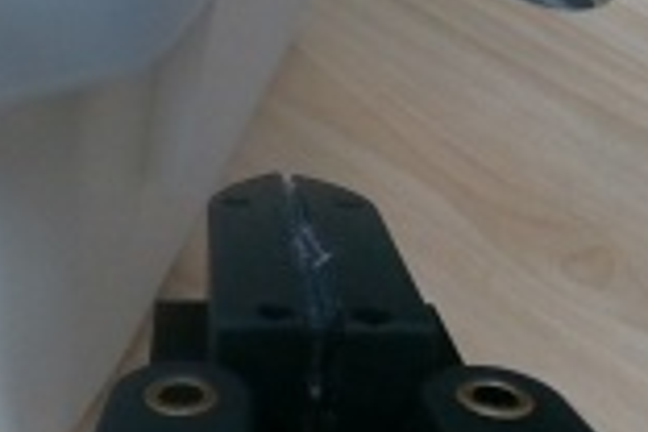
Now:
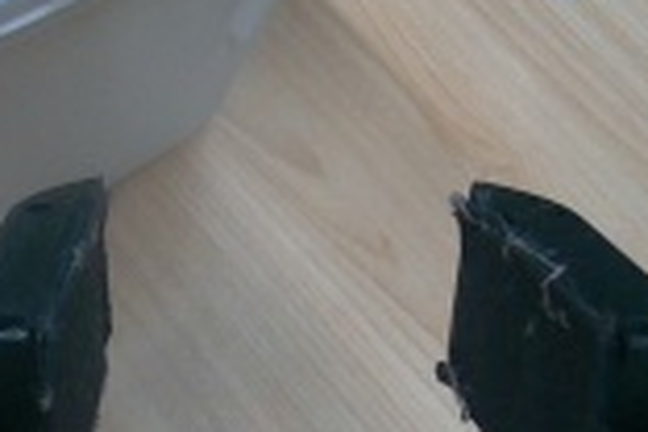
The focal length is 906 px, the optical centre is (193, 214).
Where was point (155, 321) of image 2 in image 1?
out of view
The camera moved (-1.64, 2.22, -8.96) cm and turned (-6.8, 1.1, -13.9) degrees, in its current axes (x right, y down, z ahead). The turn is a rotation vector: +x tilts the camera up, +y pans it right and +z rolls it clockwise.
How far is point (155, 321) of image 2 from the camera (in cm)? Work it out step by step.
Same point in image 1: out of view, so can't triangulate
Estimated depth ≈ 26.0 cm
